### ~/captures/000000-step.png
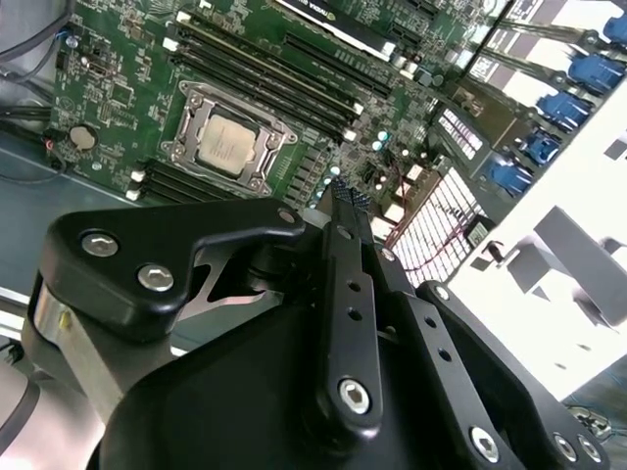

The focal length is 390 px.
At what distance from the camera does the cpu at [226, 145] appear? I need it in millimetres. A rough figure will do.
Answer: 323mm
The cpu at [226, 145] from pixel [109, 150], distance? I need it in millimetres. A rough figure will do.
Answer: 107mm
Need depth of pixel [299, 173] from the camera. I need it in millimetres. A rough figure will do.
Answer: 337mm
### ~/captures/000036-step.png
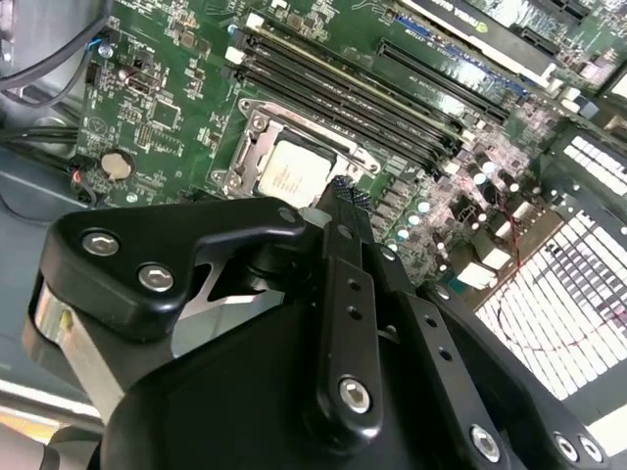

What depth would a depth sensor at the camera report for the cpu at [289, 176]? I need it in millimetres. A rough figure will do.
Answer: 263mm
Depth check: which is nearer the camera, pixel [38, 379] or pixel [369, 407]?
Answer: pixel [369, 407]
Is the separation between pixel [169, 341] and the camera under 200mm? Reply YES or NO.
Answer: YES
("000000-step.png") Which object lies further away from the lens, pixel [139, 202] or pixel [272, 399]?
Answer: pixel [139, 202]
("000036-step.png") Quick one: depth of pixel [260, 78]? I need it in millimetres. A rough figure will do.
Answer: 232mm
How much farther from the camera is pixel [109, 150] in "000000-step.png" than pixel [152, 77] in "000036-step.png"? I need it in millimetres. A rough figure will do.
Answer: 98mm
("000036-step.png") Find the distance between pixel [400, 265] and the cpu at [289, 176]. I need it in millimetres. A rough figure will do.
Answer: 155mm
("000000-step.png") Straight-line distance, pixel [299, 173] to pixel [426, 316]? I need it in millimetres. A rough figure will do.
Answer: 257mm
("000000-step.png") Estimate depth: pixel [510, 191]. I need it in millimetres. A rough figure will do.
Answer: 214mm
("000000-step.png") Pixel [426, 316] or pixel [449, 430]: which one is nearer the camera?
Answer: pixel [449, 430]
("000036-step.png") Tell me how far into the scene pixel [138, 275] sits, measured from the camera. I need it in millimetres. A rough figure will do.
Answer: 71mm
